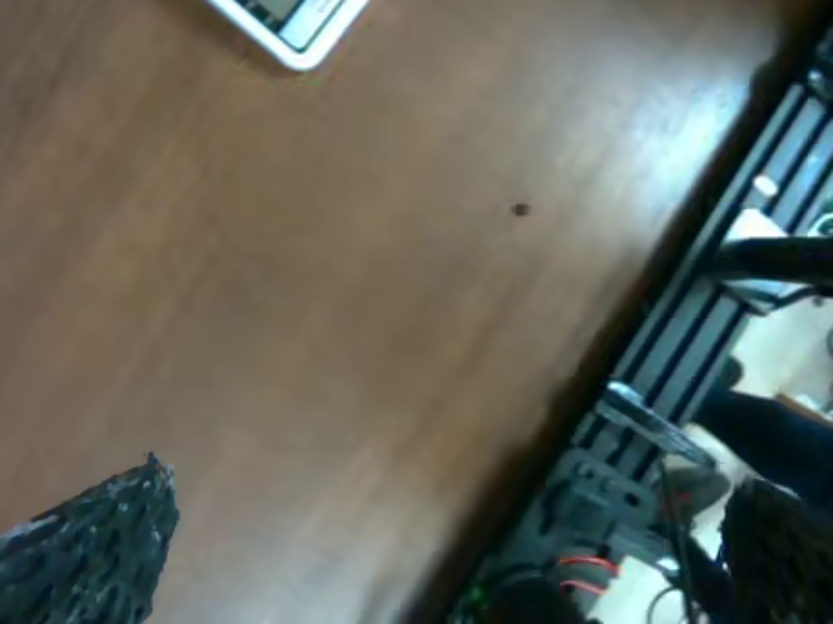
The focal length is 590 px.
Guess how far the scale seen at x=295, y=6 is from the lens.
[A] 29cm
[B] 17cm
A

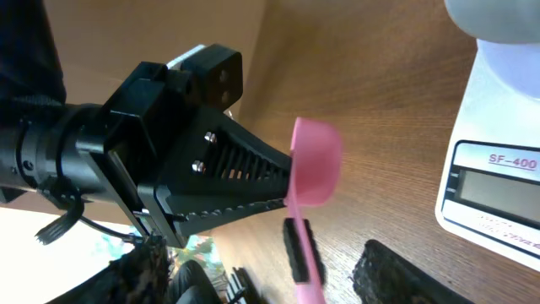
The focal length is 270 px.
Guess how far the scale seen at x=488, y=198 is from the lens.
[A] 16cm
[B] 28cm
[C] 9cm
A

